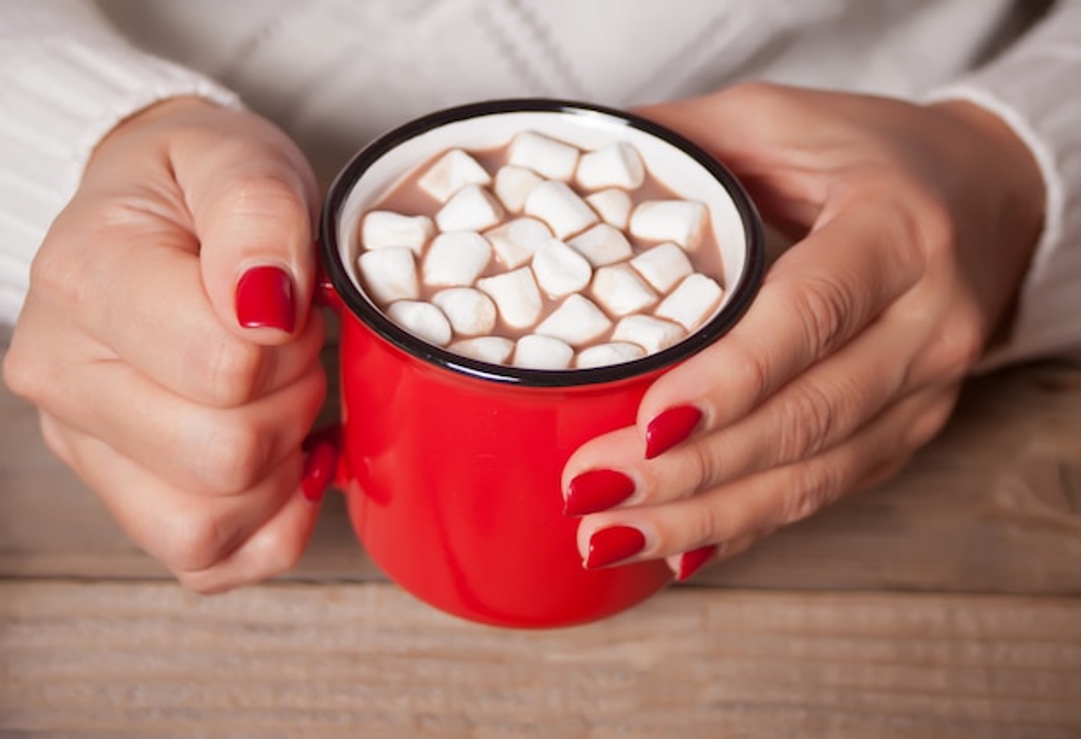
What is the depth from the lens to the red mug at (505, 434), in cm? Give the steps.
Opposite edges: (542, 101), (542, 627)
Real size parallel to the image plane ≈ 10.6 cm
Size in the image = 627 - 101 = 526 px
Focal length ≈ 2040 px
Depth = focal length · real size / size in the image = 2040 · 10.6 / 526 = 41.1 cm
